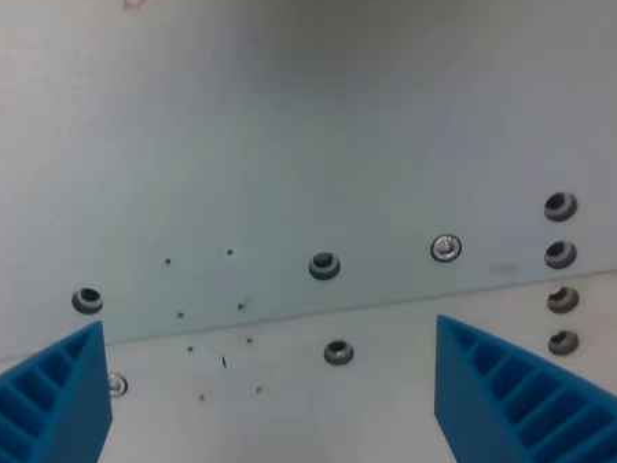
Tell me the distance from the camera to the bolted metal plate at (231, 118). Round it.
roughly 45 cm
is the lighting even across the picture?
not quite, there's a darker shadowy patch near the top while the rest is fairly bright.
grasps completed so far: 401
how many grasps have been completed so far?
401 grasps
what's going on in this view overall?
the camera is looking at a pale, flat surface made of two panels that meet along a slightly slanted seam. there are large and small holes scattered across it, plus a couple of shiny screws. two blue ribbed gripper fingers poke in at the lower corners, with nothing between them.
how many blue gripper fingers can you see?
two
